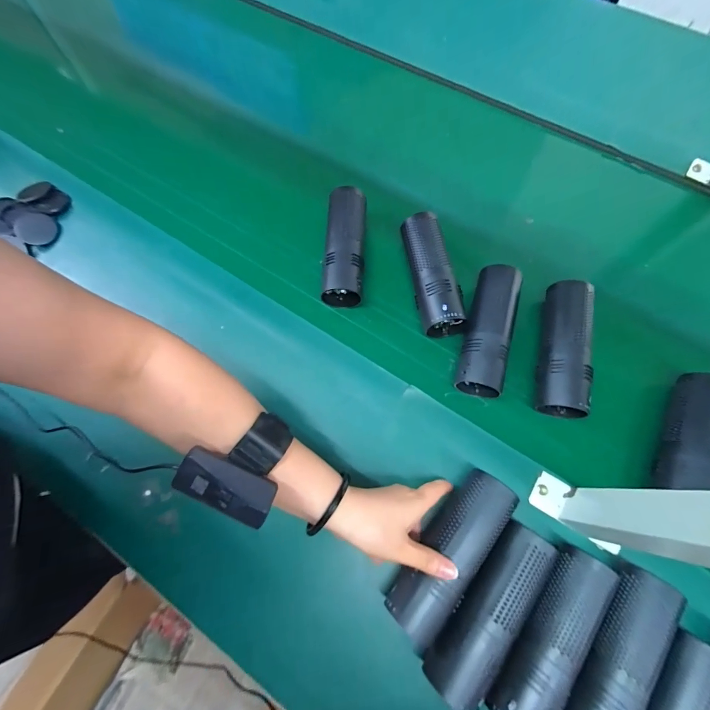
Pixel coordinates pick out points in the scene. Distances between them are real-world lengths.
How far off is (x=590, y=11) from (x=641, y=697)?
1043 mm

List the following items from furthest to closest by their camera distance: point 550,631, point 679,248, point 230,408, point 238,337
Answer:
1. point 679,248
2. point 238,337
3. point 550,631
4. point 230,408

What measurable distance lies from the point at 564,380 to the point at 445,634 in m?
0.283

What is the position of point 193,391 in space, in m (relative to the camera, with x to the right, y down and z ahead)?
(-0.126, 0.029, 0.284)

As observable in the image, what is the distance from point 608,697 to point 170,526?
452mm

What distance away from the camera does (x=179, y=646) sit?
0.911 meters

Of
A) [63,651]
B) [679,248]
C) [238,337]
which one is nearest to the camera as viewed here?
[238,337]

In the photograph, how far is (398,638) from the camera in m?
0.375

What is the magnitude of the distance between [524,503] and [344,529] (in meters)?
0.222

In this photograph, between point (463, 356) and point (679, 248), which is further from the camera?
point (679, 248)

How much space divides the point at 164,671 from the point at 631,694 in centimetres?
104.6

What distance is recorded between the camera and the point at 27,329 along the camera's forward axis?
7.97 inches

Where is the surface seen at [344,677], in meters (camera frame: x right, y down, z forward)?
(-0.010, 0.322, 0.363)

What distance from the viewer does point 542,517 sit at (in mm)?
399

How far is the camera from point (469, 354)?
0.428 metres

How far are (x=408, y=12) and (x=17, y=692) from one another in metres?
1.492

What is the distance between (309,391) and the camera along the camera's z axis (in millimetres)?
461

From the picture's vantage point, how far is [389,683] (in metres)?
0.352

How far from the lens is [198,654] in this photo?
2.961 ft

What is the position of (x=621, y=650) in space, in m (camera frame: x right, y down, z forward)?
(0.235, 0.261, 0.321)

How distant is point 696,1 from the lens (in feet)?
3.427

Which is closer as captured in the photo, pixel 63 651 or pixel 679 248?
pixel 679 248

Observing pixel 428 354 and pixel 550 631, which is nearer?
pixel 550 631
